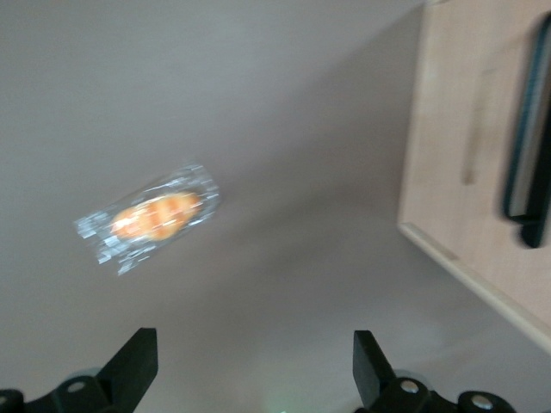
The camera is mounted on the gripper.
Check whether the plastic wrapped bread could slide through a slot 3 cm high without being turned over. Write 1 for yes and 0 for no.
1
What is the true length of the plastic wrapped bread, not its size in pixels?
21.8 cm
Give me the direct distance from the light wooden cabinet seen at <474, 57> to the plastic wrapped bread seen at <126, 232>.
51.3 cm
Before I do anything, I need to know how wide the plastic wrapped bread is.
8.8 cm
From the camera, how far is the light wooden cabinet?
36.5 cm
